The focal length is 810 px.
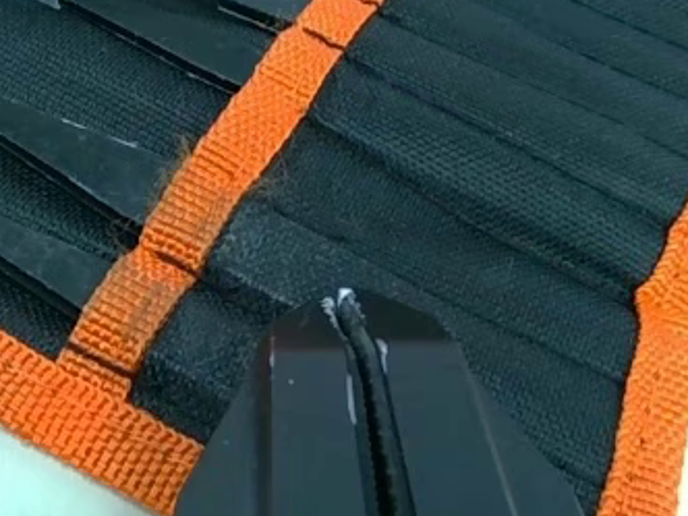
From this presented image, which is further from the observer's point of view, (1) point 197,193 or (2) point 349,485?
(1) point 197,193

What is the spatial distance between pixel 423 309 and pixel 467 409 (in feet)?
0.138

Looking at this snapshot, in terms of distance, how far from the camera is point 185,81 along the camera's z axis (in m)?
0.126

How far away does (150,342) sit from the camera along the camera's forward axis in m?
0.101

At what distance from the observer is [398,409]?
0.070 meters

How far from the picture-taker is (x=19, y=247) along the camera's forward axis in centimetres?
10.2

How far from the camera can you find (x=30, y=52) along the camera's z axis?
0.399ft

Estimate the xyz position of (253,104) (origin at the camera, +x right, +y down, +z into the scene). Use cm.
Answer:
(-1.4, -2.4, 12.4)

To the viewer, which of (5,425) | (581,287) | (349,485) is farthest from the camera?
(581,287)

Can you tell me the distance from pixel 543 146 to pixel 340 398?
0.075 metres

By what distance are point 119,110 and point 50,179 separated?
0.016 metres

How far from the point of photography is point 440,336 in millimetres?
81

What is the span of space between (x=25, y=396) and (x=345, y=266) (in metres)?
0.045

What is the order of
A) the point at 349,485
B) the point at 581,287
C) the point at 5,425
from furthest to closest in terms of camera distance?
1. the point at 581,287
2. the point at 5,425
3. the point at 349,485

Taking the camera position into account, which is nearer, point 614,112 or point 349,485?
point 349,485

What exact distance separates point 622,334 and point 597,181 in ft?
0.084

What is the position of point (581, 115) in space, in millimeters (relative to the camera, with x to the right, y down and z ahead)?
(39, -23, 137)

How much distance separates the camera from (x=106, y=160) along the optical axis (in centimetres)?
11.2

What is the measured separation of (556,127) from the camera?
0.134m

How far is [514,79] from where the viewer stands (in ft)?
0.458

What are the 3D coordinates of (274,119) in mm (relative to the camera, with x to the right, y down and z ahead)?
(-11, -21, 123)

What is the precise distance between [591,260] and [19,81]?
0.090 meters

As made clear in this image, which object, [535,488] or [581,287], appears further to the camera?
[581,287]
